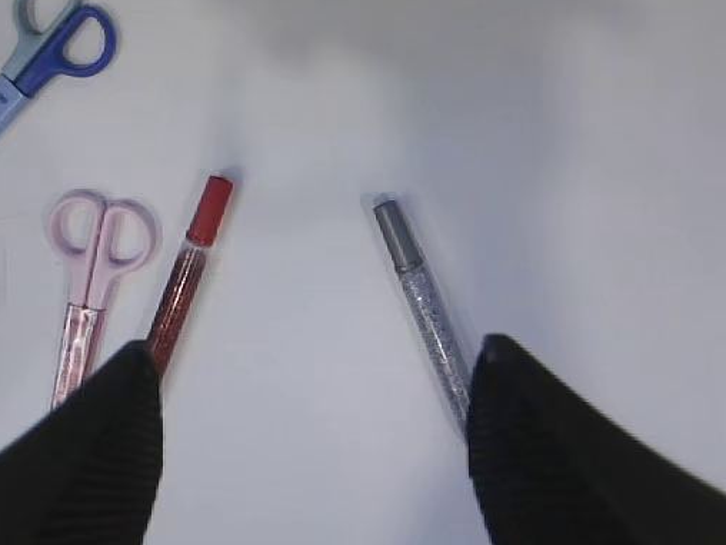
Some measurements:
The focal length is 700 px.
[request] Which edge of the image, right or left, should be trimmed inward to remove the scissors at (x=39, y=59) while keeping the silver glue pen at (x=426, y=308)?
[reply] left
[request] Suppose the silver glue pen at (x=426, y=308) is pushed on its right side, camera view. Does it slide toward the scissors at (x=39, y=59)?
[reply] yes
